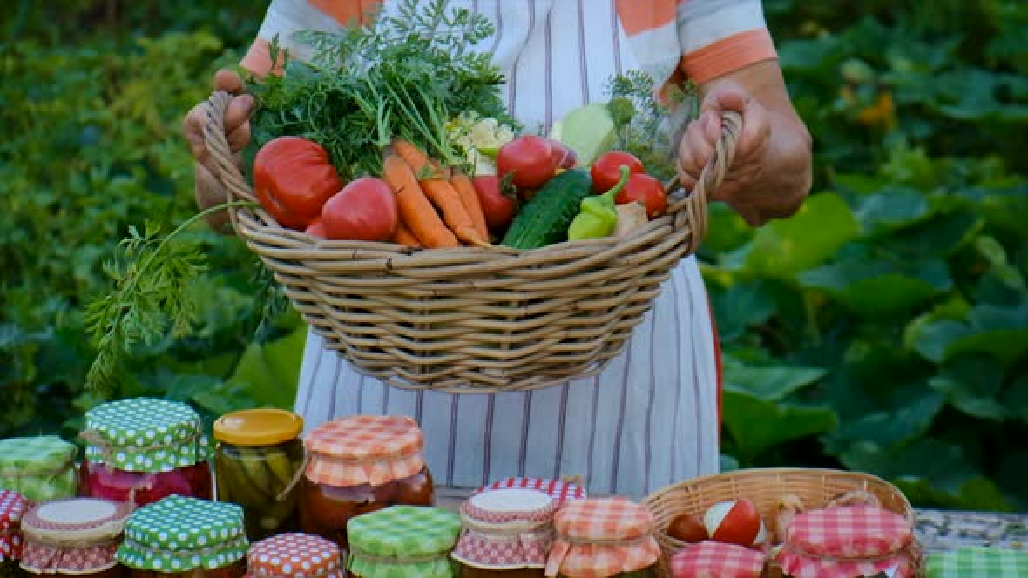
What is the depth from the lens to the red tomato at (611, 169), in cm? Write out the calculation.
Edge pixels: (592, 185), (640, 160)
Real size across the view ~ 7.4 cm
Size in pixels = sqrt((640 - 592)**2 + (185 - 160)**2) = 54 px
Focal length ~ 1580 px
Depth = focal length * real size / size in pixels = 1580 * 7.4 / 54 = 216.5 cm
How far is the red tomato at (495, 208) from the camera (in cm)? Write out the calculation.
Edge pixels: (483, 174), (504, 232)
Real size across the view ~ 8.4 cm
Size in pixels = sqrt((504 - 483)**2 + (232 - 174)**2) = 62 px
Depth = focal length * real size / size in pixels = 1580 * 8.4 / 62 = 214.1 cm
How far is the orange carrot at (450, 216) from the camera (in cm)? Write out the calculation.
Edge pixels: (431, 179), (478, 245)
Real size across the view ~ 10.6 cm
Size in pixels = sqrt((478 - 431)**2 + (245 - 179)**2) = 81 px
Depth = focal length * real size / size in pixels = 1580 * 10.6 / 81 = 206.8 cm
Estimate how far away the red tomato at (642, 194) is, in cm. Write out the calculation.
Edge pixels: (623, 187), (667, 206)
Real size across the view ~ 6.5 cm
Size in pixels = sqrt((667 - 623)**2 + (206 - 187)**2) = 48 px
Depth = focal length * real size / size in pixels = 1580 * 6.5 / 48 = 214.0 cm
